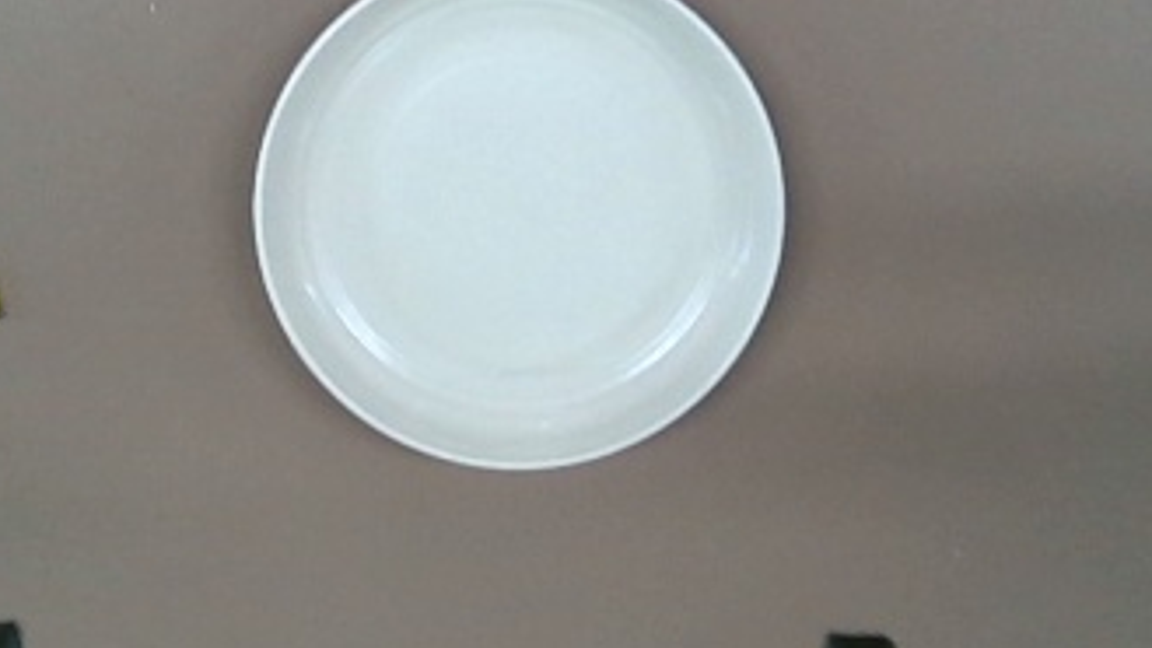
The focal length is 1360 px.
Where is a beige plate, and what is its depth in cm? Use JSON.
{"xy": [519, 208], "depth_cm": 52.7}
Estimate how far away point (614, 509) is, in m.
0.552
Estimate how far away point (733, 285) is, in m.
0.523
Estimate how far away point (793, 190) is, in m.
0.530
